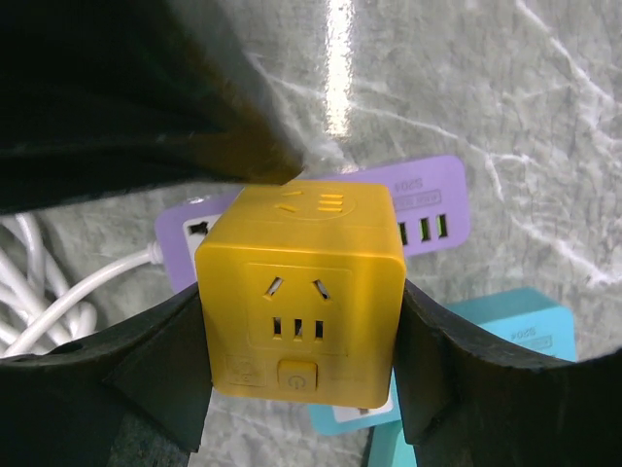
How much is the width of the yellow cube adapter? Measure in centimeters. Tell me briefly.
I'd say 5.7 cm.

